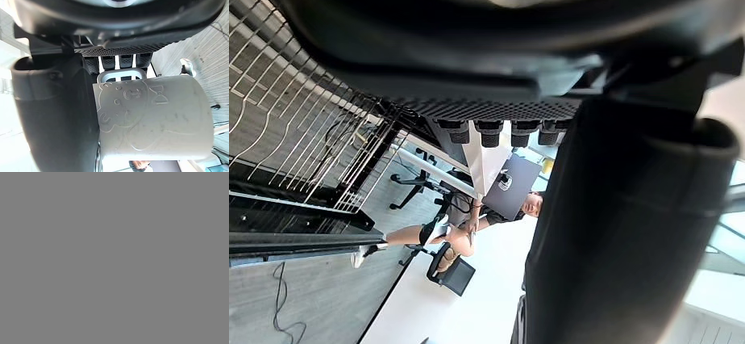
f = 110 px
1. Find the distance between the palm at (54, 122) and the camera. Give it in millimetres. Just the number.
52
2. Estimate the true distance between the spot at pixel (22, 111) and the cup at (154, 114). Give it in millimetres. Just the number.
78
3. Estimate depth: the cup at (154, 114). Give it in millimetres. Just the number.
85
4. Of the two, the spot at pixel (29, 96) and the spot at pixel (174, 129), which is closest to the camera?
spot at pixel (29, 96)
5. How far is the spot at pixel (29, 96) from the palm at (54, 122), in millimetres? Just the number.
15
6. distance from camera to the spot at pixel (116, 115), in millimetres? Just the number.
87
